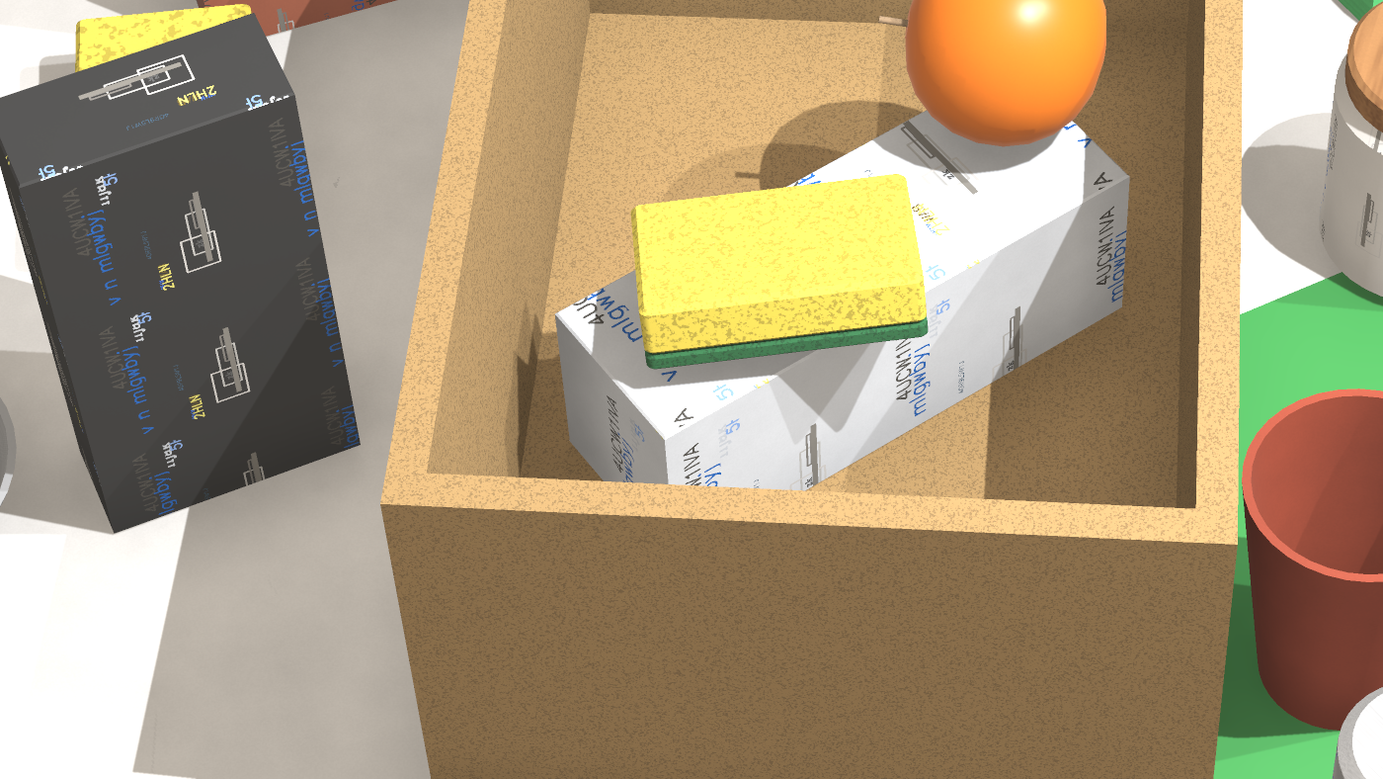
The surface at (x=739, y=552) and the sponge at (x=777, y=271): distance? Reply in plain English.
That's roughly 0.15m.

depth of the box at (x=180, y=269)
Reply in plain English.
I'd say 1.32m.

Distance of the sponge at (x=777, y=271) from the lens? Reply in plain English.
Roughly 1.32m from the viewpoint.

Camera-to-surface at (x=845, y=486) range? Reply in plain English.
The depth is 1.40m.

